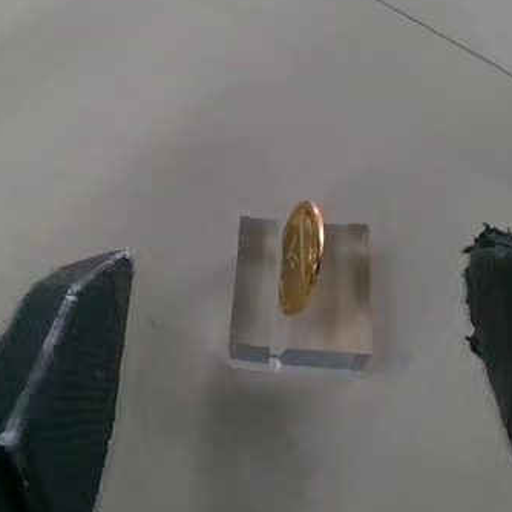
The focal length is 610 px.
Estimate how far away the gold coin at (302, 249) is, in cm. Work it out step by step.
Physical size ~ 2.2 cm
Endpoints: (299, 312), (305, 200)
Size in the image = sqrt((305 - 299)**2 + (312 - 200)**2) = 112 px
Distance from the camera = focal length * physical size / size in the image = 610 * 2.2 / 112 = 12.0 cm
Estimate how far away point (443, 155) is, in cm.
15.7
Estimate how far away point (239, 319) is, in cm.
12.5
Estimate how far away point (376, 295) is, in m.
0.14
